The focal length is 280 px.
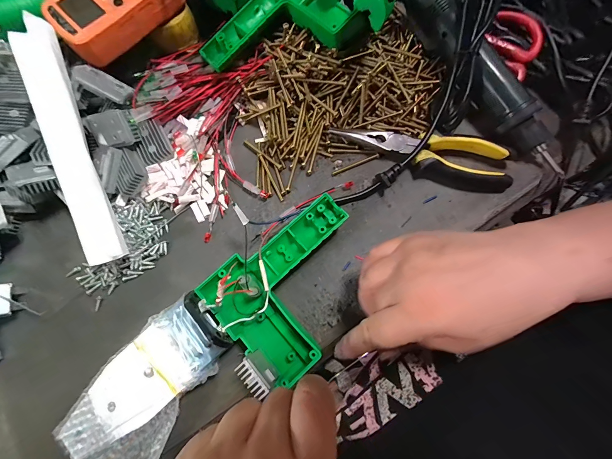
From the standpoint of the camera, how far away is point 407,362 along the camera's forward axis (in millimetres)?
229

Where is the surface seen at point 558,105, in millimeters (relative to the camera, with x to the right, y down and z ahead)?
(294, -144, 329)

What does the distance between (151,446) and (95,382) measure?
0.070 meters

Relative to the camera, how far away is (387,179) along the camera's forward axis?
0.923 feet

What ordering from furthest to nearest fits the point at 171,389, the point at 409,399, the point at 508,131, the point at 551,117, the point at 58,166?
1. the point at 551,117
2. the point at 508,131
3. the point at 58,166
4. the point at 171,389
5. the point at 409,399

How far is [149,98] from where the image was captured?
0.311 m

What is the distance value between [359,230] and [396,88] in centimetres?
16.2

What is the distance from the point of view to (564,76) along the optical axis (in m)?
0.321

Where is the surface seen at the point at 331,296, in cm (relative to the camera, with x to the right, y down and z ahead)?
(2.5, 6.6, 27.6)

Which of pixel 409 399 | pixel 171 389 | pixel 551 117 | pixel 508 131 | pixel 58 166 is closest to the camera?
pixel 409 399

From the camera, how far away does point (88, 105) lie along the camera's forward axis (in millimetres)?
293

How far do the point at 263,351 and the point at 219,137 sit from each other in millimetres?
226

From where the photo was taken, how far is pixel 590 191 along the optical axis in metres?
0.433

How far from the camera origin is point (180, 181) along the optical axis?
300 millimetres

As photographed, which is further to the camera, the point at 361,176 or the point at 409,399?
the point at 361,176

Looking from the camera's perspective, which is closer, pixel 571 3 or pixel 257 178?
pixel 257 178

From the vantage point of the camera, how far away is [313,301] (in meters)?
0.276

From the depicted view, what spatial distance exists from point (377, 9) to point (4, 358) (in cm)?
46.0

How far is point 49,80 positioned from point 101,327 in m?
0.230

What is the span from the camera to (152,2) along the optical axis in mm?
285

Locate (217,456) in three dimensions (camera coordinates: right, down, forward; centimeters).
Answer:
(-4.1, 10.6, 13.1)

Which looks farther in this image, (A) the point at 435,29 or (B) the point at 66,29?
(A) the point at 435,29

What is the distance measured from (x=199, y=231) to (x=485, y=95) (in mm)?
335
